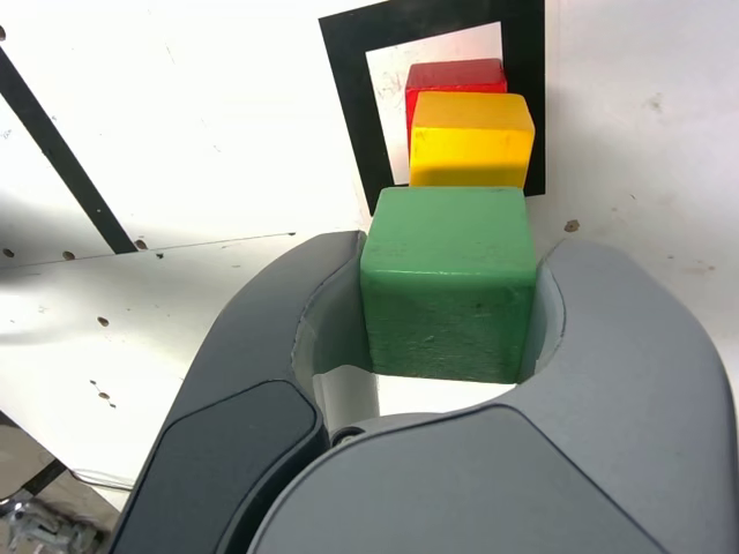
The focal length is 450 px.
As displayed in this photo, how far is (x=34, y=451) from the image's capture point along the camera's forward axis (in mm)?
2095

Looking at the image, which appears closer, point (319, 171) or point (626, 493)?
point (626, 493)

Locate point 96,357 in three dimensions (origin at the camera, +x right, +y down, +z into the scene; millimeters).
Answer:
(-242, 71, 401)

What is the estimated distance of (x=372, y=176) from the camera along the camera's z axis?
0.25 m

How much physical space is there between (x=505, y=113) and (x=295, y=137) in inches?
4.90

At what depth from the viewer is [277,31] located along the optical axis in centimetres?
21.0

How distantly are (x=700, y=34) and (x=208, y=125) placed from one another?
0.765 ft

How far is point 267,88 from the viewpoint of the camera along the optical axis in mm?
228

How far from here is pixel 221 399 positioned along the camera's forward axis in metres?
0.07

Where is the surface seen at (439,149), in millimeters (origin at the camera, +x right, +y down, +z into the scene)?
(25, -43, 152)

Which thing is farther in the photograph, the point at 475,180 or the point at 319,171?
the point at 319,171

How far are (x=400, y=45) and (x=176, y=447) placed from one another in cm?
19.7

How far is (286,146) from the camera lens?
24.6 cm

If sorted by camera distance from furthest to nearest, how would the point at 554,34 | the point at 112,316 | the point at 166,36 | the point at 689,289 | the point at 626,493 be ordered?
the point at 112,316, the point at 689,289, the point at 166,36, the point at 554,34, the point at 626,493

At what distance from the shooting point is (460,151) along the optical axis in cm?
15.1

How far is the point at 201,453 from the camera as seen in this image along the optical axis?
65 mm

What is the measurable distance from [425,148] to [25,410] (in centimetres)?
54.9

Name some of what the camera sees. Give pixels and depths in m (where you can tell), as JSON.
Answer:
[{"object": "green cube", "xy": [452, 282]}, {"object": "yellow cube", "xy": [471, 139], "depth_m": 0.148}, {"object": "red cube", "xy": [454, 75], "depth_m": 0.189}]
